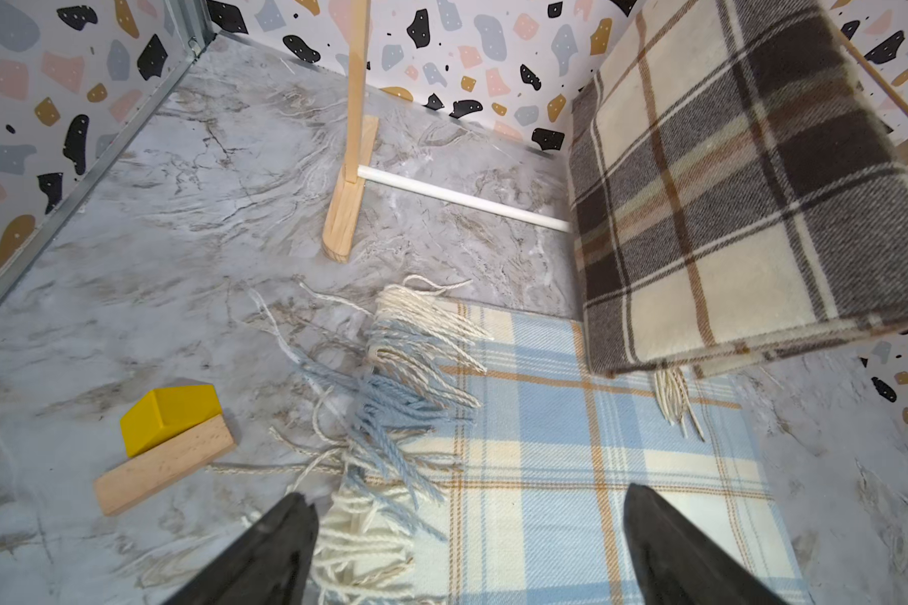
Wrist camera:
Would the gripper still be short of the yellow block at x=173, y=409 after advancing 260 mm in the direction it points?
No.
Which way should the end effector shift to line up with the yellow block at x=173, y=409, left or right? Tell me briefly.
Confirmed: left.
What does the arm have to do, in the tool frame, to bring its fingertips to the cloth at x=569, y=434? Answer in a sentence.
The TCP reaches the cloth at x=569, y=434 after a tool-frame translation of 98 mm right, 166 mm down and 188 mm forward.
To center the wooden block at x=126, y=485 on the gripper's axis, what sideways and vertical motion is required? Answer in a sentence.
The gripper should go 220 mm left and 101 mm down.
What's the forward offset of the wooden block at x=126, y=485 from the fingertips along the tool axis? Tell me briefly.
Something like 85 mm.
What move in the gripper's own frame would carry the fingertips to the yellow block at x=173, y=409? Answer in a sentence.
In the end effector's own frame, reaching the yellow block at x=173, y=409 takes a move of 206 mm left, 74 mm down and 121 mm forward.
